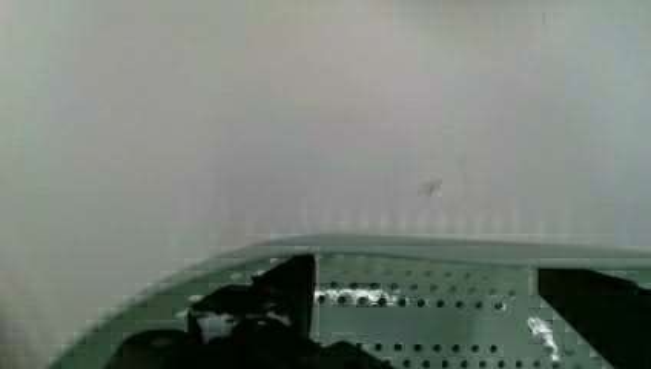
Query: Let me know the depth of the surface at column 579, row 283. Use m. A rough figure will do. Digits only.
Result: 0.15
Query: What distance is the surface at column 350, row 194 from the camera at? Use m. A rough figure will do. Digits only.
Result: 0.19
Query: how far apart the surface at column 579, row 283 and the surface at column 266, row 262
Use m. A rough figure will do. Digits only.
Result: 0.11
Query: Find the distance between the surface at column 134, row 228 and the camera. Use m. A rough figure will do. Digits only.
Result: 0.19
Query: Can you measure the surface at column 120, row 212 to the surface at column 128, row 186? Use m. A rough figure will do. Digits only.
Result: 0.01
